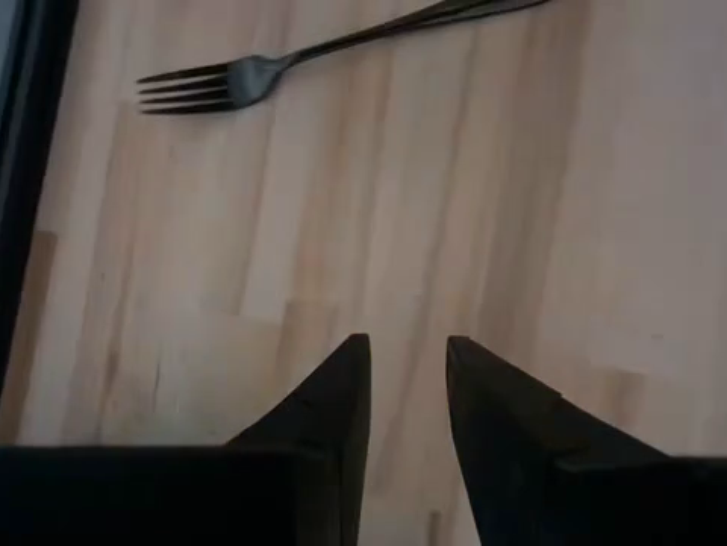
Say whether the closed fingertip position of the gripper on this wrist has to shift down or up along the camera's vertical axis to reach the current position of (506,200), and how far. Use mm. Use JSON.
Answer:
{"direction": "up", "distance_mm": 53}

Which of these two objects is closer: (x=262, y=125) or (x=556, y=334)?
(x=556, y=334)

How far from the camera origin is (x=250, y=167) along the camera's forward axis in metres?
0.25

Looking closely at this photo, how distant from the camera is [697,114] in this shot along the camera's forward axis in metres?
0.20

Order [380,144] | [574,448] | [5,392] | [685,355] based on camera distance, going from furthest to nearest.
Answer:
[5,392] → [380,144] → [685,355] → [574,448]

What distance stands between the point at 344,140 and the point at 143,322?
0.456 ft

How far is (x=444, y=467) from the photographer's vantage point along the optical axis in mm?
216

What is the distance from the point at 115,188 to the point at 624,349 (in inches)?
10.38

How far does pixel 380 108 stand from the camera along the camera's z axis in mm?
237

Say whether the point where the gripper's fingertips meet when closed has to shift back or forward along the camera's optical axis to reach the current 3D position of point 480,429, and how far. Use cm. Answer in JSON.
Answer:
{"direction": "back", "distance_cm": 2.6}

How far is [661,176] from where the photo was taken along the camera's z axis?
20.7 centimetres

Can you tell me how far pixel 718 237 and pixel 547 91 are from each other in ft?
0.31

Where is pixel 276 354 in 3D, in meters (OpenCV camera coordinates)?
(-0.042, 0.039, 0.238)

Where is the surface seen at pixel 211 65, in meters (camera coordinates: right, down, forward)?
(-0.079, -0.108, 0.258)

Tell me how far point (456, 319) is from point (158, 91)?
0.20 m

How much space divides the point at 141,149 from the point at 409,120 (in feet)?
0.47

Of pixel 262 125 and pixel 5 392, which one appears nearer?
pixel 262 125

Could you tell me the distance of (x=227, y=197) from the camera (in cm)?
25.1

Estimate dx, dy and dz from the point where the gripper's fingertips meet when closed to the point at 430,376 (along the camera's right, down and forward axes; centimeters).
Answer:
(1.8, 2.7, 11.2)

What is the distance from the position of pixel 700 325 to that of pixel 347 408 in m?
0.19

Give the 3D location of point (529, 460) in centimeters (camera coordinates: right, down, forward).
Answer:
(2.3, 2.5, 6.6)

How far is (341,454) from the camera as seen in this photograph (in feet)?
0.20

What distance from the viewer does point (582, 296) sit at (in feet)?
0.69

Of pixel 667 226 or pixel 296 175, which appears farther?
pixel 296 175

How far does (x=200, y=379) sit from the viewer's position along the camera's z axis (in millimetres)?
246

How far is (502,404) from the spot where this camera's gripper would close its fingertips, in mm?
36

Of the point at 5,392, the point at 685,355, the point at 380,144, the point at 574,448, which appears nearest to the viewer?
the point at 574,448
